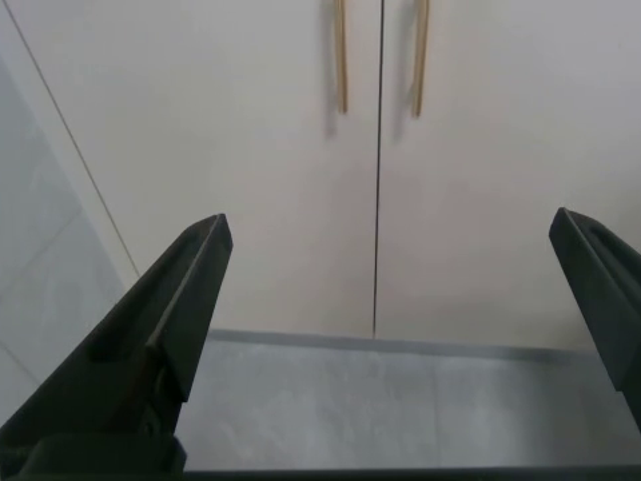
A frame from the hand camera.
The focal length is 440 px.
How far away from the viewer does the spot at pixel (419, 345) sit?
About 866 mm
For this photo, is the spot at pixel (461, 70) or the spot at pixel (629, 221) closer to the camera?
The spot at pixel (461, 70)
How far into the scene is the spot at pixel (489, 150), counting from the camera?
About 492 mm
The spot at pixel (335, 361) is less than 400 mm from camera, true?
No
